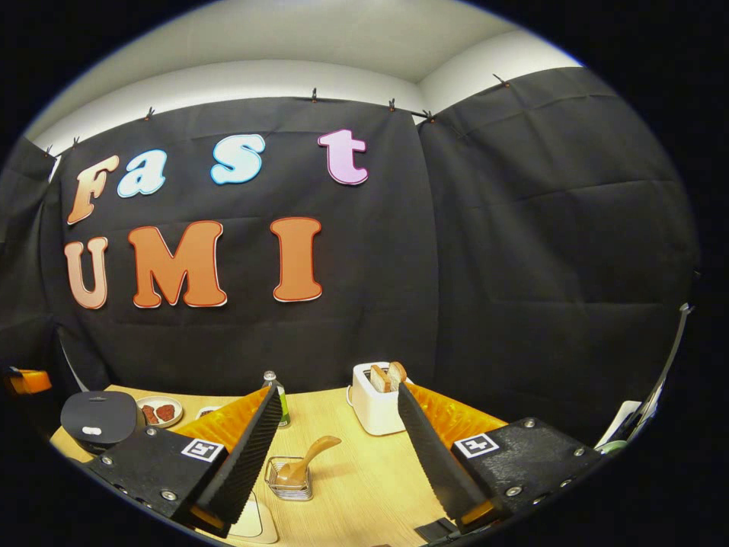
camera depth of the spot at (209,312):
670 mm
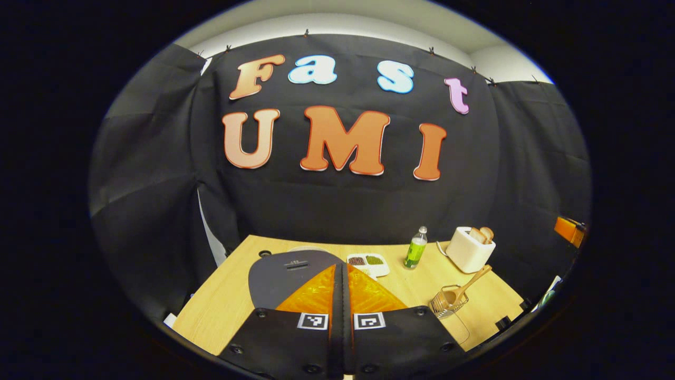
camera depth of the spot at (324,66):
599 mm
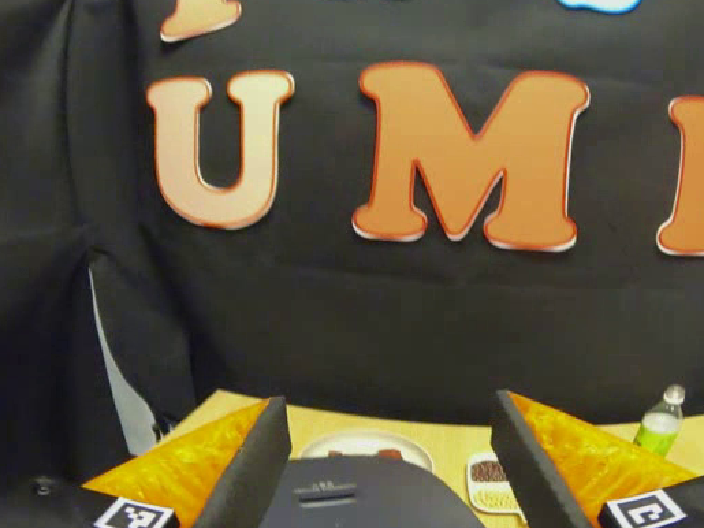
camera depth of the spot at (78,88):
821 mm
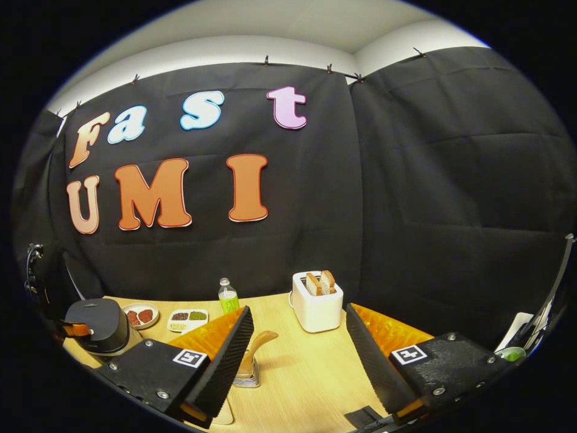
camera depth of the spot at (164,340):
422 mm
